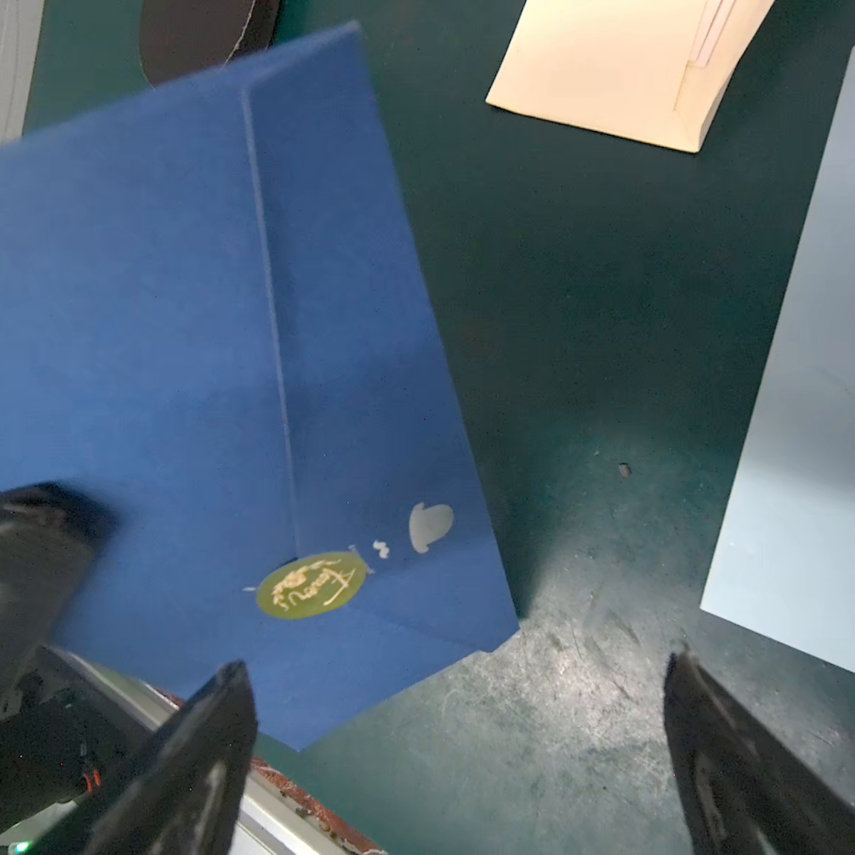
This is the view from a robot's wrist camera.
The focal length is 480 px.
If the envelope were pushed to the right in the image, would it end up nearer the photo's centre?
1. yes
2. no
1.
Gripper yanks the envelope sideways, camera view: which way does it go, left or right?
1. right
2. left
1.
